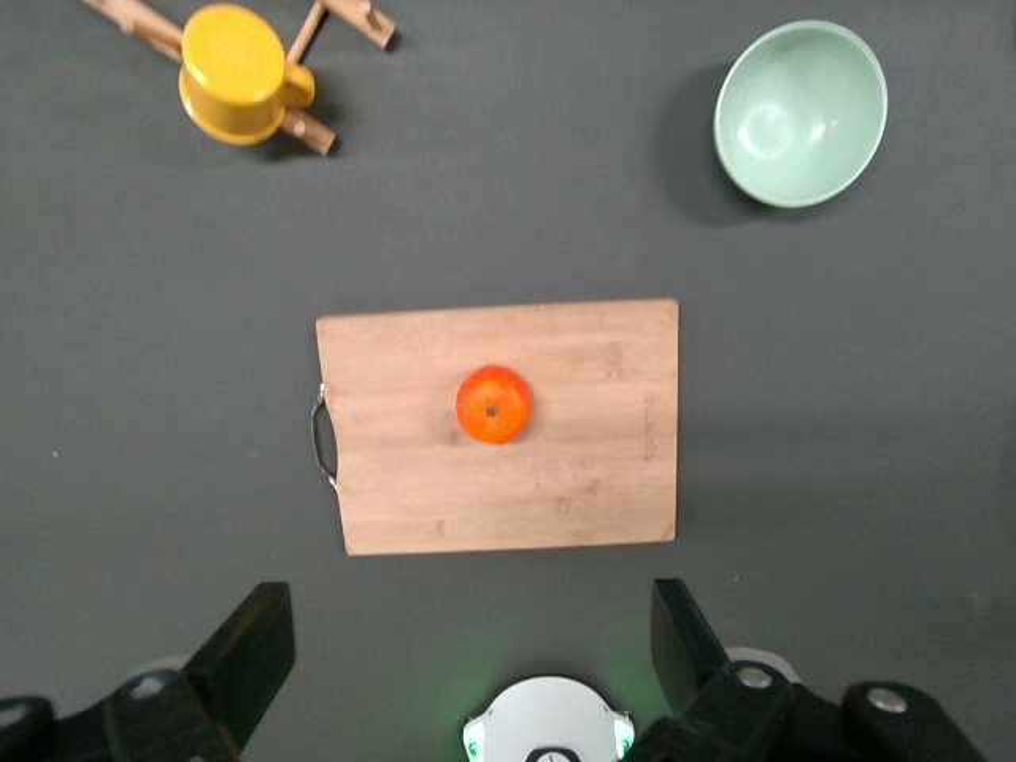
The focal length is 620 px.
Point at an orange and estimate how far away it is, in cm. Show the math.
Position in the image: (496, 397)
Endpoints: (494, 365), (494, 442)
Span in the image = 442 − 365 = 77 px
Real span ≈ 6.8 cm
Distance from the camera = focal length × real span ÷ span in the image = 620 × 6.8 ÷ 77 = 54.8 cm
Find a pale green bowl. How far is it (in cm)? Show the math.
Position in the image: (802, 103)
Endpoints: (727, 76), (874, 150)
Span in the image = √((874 − 727)² + (150 − 76)²) = 165 px
Real span ≈ 13.3 cm
Distance from the camera = focal length × real span ÷ span in the image = 620 × 13.3 ÷ 165 = 50.0 cm
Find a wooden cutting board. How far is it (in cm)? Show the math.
Position in the image: (588, 477)
Endpoints: (335, 435), (676, 420)
Span in the image = √((676 − 335)² + (435 − 420)²) = 341 px
Real span ≈ 32.3 cm
Distance from the camera = focal length × real span ÷ span in the image = 620 × 32.3 ÷ 341 = 58.7 cm
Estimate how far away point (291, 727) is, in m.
0.679
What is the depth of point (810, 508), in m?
0.615
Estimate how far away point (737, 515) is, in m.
0.617
